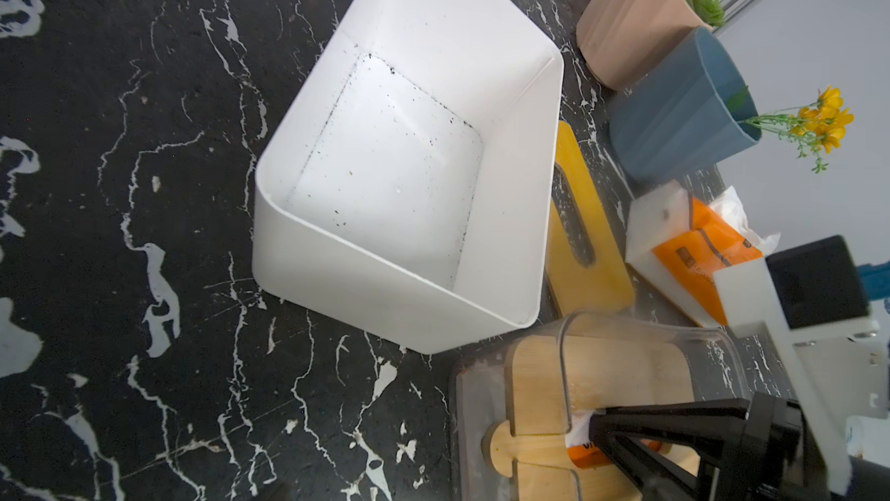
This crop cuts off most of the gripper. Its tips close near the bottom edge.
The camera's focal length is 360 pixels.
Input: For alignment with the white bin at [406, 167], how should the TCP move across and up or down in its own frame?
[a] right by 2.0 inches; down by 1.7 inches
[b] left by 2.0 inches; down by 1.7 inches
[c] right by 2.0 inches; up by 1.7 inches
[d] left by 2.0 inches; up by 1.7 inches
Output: d
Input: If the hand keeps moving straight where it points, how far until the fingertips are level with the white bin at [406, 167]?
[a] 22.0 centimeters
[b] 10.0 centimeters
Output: a
